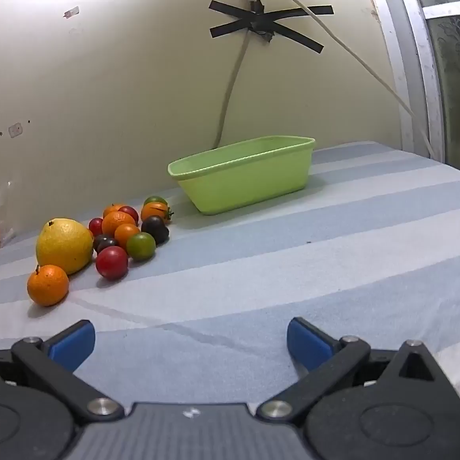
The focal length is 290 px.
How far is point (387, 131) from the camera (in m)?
0.438
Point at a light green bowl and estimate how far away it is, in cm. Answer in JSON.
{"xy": [246, 173], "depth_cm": 29.0}
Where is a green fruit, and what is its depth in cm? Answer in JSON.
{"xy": [140, 246], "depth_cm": 26.5}
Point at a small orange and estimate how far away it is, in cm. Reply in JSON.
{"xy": [48, 283], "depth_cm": 24.3}
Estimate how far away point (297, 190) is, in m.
0.317
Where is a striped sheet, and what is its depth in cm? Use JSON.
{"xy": [393, 246], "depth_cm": 17.7}
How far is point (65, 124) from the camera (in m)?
0.465
